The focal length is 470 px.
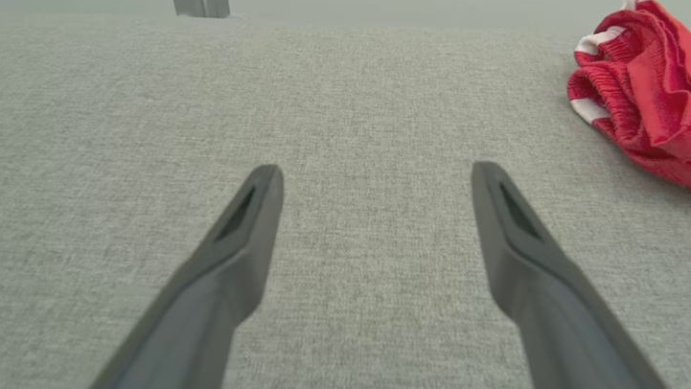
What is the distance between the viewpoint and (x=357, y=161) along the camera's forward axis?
0.215 metres

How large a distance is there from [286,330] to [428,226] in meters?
0.068

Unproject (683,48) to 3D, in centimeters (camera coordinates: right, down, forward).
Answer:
(15.2, -6.5, 20.1)

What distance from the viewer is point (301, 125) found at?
23.3 centimetres

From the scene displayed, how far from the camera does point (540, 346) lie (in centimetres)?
7.4

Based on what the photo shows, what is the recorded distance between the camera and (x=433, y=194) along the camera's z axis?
0.659ft

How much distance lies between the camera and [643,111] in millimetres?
197

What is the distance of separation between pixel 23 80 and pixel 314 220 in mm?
194

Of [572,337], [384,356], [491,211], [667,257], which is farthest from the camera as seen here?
[667,257]

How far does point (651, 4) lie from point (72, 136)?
304 mm

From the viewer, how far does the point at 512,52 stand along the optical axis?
30.9cm

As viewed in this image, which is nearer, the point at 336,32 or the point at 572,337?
the point at 572,337

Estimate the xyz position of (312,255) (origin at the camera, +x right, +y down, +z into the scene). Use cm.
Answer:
(-1.2, 2.2, 17.6)

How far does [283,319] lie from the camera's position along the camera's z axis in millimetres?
158

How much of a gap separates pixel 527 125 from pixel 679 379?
0.131 meters

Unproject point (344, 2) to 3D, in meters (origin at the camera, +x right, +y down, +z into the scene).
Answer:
(-0.002, -0.262, 0.623)

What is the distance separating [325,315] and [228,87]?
15.0 centimetres

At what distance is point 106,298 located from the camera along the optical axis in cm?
16.2

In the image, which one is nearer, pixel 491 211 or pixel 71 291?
pixel 491 211

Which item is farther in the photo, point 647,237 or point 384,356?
point 647,237

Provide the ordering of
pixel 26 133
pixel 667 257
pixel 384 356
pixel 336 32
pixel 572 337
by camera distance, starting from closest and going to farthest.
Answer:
pixel 572 337 < pixel 384 356 < pixel 667 257 < pixel 26 133 < pixel 336 32

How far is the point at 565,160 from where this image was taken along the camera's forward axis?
0.219m

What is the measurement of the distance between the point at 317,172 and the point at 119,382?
0.151 meters
